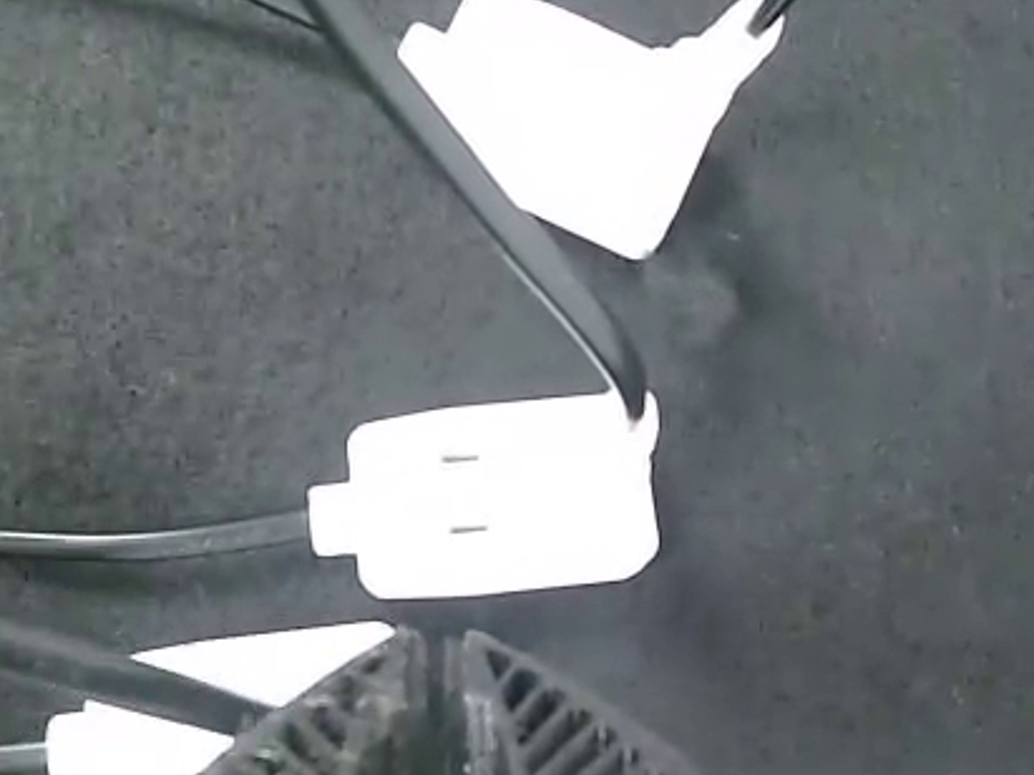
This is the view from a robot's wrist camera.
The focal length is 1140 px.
Give me the longest visible dimension of the white socket at (489, 509). Report lengths in meters.
0.056 m, roughly.
Let me know the depth of the white socket at (489, 509). Report lengths in meters.
Approximately 0.180 m.
Planning a pinch grasp: is the white socket at (489, 509) narrower than the 0.08 m finger gap?
Yes
